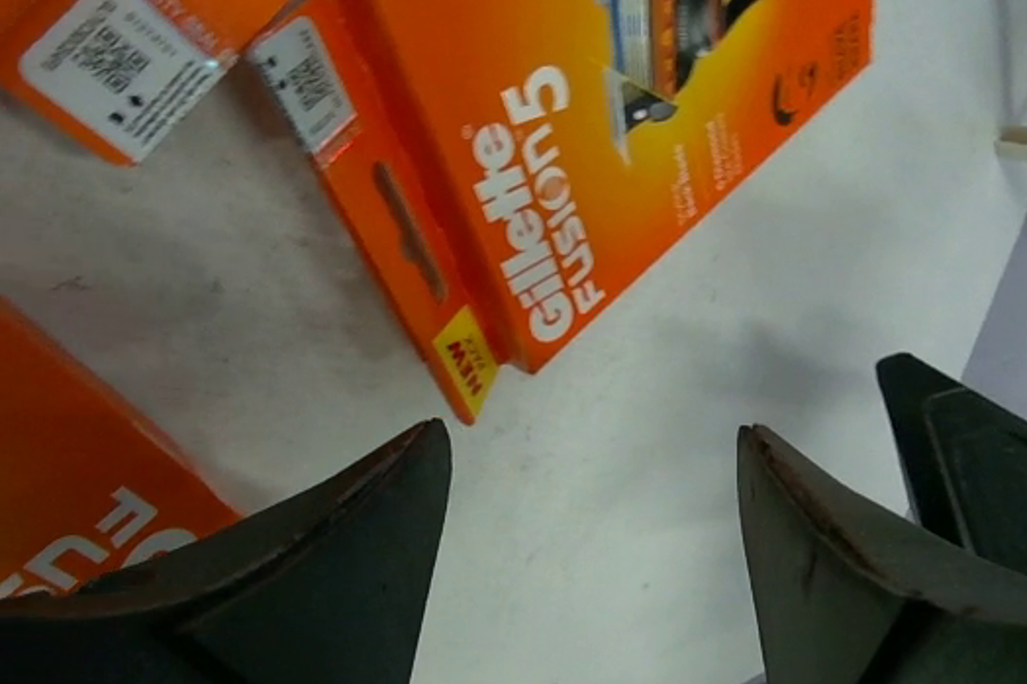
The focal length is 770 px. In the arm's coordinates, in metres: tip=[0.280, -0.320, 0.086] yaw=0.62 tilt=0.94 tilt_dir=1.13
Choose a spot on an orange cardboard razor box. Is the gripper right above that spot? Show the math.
Orange cardboard razor box: pixel (536, 77)
Spot straight below the gripper: (446, 360)
Gap right in the image ~ 0.027 m
Gap up in the image ~ 0.059 m
Image right, in the arm's axes = (cos(yaw), sin(yaw)) = (cos(0.62), sin(0.62)) = (0.814, 0.581)
Image up, in the arm's axes = (-sin(yaw), cos(yaw)) = (-0.581, 0.814)
Move = gap right * image right + gap up * image up = 0.027 * (0.814, 0.581) + 0.059 * (-0.581, 0.814) = (-0.012, 0.064) m
Target = tip + move = (0.280, -0.320) + (-0.012, 0.064) = (0.268, -0.256) m
Distance to move = sqrt((-0.012)**2 + 0.064**2) = 0.065 m
Lined up (within 0.02 m)? 0.065 >= 0.02, so no
